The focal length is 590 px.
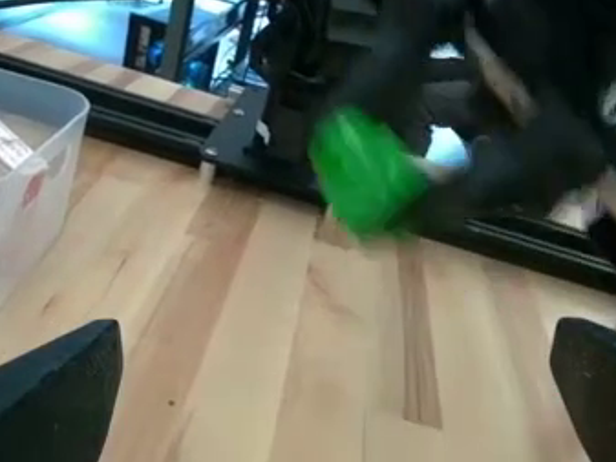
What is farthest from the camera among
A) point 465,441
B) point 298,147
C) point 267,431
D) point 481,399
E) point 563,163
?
point 298,147

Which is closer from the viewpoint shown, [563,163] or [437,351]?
[563,163]

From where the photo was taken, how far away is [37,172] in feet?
0.927

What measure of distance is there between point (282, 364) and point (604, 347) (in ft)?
0.785

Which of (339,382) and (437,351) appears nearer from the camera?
(339,382)

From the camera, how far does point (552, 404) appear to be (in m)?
0.355

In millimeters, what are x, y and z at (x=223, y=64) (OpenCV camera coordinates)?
(-391, -769, 2752)

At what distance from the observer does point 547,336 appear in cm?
41.9

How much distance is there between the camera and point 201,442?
0.261 m

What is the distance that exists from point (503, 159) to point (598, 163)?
0.095 ft

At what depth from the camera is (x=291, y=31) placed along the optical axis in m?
0.435

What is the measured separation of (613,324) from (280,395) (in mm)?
300

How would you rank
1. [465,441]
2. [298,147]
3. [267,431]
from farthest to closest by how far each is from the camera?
[298,147] → [465,441] → [267,431]

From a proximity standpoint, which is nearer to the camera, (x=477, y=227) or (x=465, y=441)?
(x=465, y=441)

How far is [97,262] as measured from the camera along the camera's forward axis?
0.349 m

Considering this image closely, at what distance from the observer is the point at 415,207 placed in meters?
0.209

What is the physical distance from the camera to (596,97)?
0.204m

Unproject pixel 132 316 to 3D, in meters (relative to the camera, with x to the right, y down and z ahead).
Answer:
(-0.095, 0.047, 0.318)

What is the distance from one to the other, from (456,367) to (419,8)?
0.736 feet

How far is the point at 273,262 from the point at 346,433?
0.144 meters

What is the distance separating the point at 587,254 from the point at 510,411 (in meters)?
0.236

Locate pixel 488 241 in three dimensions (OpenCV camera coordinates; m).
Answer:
(0.150, 0.009, 0.497)

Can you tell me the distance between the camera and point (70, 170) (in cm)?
34.0
